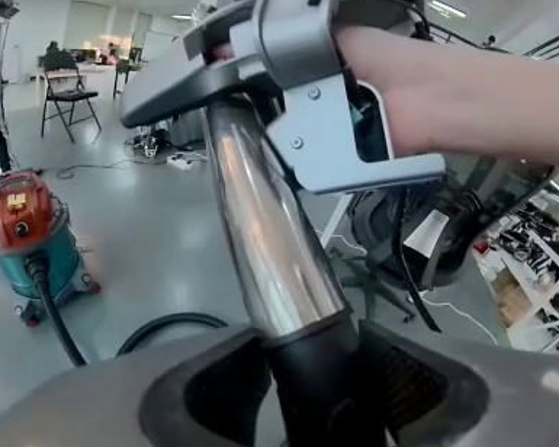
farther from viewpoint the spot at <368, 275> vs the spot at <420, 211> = The spot at <368, 275>
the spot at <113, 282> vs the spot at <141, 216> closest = The spot at <113, 282>
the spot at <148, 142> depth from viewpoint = 1.8 m
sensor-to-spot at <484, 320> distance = 1.2 m
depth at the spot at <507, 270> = 1.6 m
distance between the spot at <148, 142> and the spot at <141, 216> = 0.9 m
